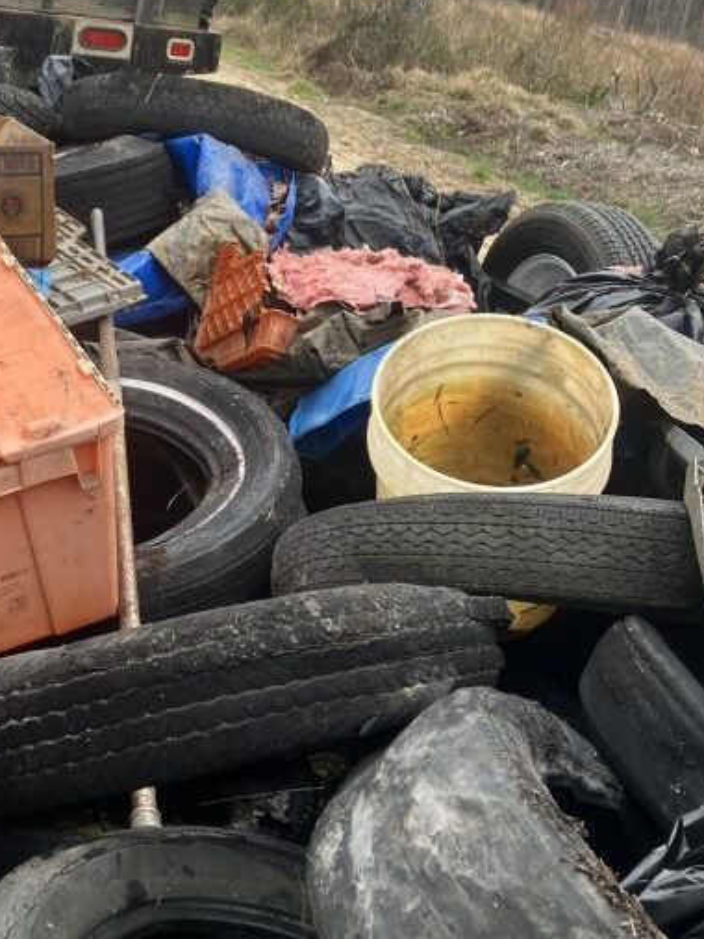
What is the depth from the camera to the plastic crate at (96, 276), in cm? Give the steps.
Edges: (56, 208), (144, 298)
True size across the view ≈ 32.0 cm
Size in pixels = sqrt((144 - 56)^2 + (298 - 208)^2) = 126 px
Focal length ≈ 1250 px
Depth = focal length * true size / size in pixels = 1250 * 32.0 / 126 = 317.5 cm
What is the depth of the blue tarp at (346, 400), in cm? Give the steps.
Edges: (287, 422), (394, 345)
True size across the view ≈ 34.9 cm
Size in pixels = sqrt((394 - 287)^2 + (422 - 345)^2) = 132 px
Depth = focal length * true size / size in pixels = 1250 * 34.9 / 132 = 330.5 cm
